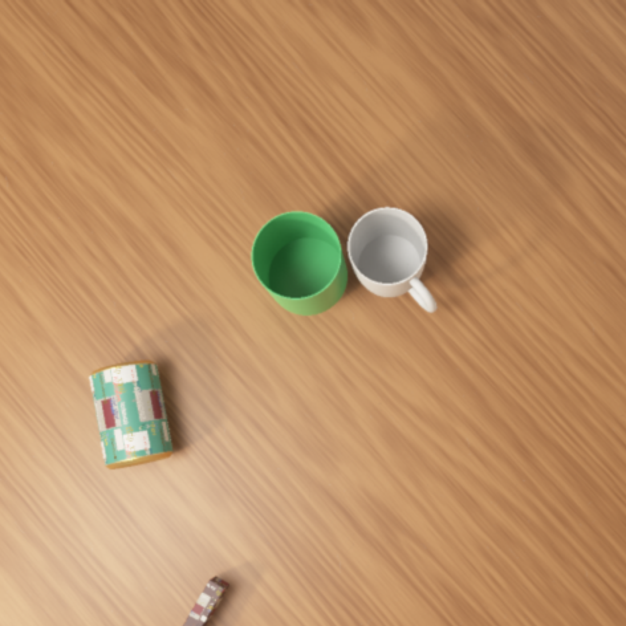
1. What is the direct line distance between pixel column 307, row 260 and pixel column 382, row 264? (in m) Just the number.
0.090
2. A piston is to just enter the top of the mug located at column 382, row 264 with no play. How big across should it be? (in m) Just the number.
0.082
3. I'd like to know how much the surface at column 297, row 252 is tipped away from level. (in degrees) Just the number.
0
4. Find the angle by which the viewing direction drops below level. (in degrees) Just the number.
80
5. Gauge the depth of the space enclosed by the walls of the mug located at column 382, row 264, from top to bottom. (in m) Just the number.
0.109
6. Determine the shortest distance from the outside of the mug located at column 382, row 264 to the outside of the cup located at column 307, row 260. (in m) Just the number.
0.007
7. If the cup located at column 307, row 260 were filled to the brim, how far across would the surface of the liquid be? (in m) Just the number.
0.093
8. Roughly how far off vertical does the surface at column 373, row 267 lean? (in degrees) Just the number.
90
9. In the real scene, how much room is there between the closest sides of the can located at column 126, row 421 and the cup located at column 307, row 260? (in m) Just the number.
0.151
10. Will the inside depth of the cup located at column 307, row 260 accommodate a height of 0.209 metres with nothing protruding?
no
